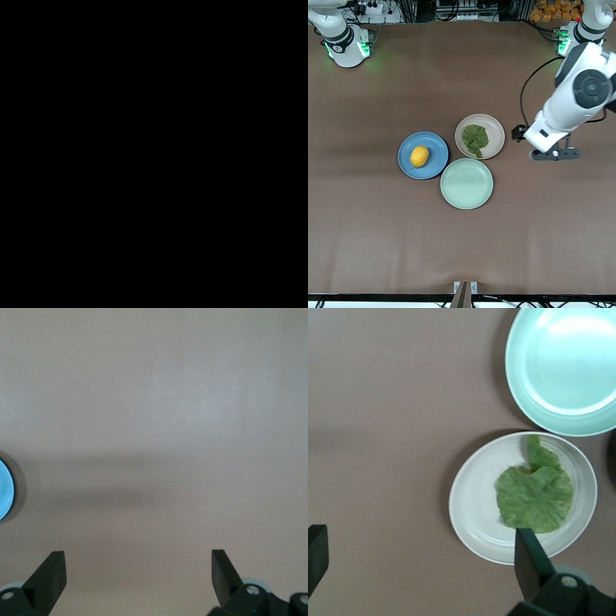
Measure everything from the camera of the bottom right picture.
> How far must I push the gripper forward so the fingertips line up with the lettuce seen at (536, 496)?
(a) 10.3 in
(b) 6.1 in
a
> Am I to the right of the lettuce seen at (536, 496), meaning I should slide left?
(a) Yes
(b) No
b
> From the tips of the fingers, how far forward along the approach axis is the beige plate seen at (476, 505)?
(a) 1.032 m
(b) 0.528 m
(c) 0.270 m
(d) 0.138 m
c
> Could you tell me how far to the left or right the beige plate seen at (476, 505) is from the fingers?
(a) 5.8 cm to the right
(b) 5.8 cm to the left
a
